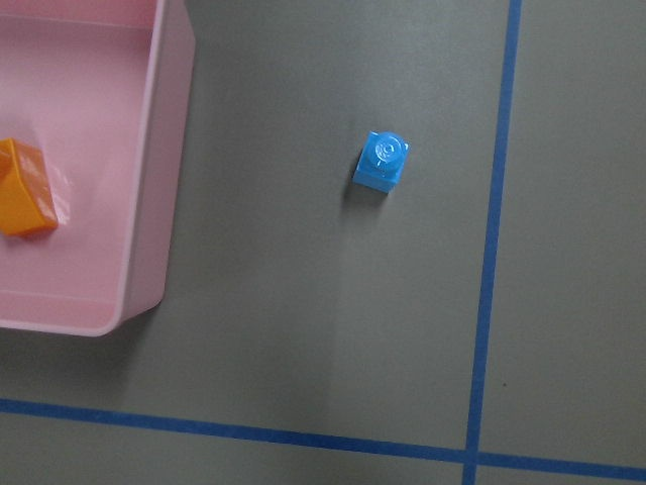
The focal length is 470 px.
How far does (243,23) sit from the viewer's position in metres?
0.383

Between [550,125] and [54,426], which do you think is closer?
[54,426]

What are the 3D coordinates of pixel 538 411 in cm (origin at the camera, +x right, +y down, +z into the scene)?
(16.6, 13.2, 36.0)

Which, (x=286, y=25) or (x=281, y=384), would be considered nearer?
(x=281, y=384)

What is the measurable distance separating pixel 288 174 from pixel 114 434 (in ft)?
0.780

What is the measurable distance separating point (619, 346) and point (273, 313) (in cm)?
27.4

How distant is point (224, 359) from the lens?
35.7 cm

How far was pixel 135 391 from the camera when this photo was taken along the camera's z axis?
353 millimetres

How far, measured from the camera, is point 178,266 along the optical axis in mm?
363

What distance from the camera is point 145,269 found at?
0.304 m

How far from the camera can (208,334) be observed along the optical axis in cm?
35.8

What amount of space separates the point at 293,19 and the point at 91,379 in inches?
12.81

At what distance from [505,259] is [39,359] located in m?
0.367

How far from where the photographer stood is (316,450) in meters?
0.353

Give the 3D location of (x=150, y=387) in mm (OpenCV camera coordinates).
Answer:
(-131, 111, 354)

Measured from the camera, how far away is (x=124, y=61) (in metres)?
0.376

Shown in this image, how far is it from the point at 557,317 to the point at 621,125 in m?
0.168

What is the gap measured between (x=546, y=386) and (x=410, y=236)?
0.514ft

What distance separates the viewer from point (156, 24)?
0.276 m

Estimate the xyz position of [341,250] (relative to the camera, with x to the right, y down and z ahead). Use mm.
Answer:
(14, 7, 368)
